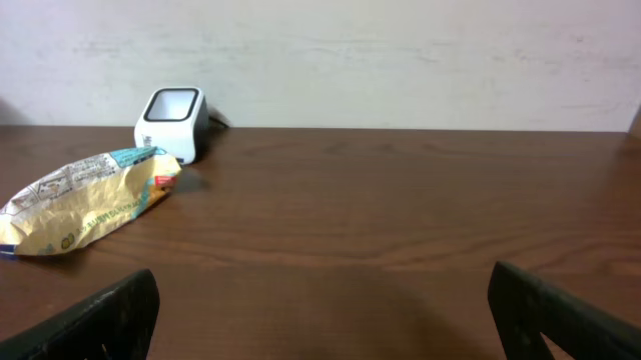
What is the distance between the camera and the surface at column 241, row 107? about 59.4 cm
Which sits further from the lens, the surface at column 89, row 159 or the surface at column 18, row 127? the surface at column 18, row 127
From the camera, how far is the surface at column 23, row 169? about 48.4 cm
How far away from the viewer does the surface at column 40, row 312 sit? about 27.6 cm
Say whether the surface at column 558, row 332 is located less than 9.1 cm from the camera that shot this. yep
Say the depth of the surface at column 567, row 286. about 29.3 cm
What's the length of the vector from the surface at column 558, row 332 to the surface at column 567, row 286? about 29.4 cm
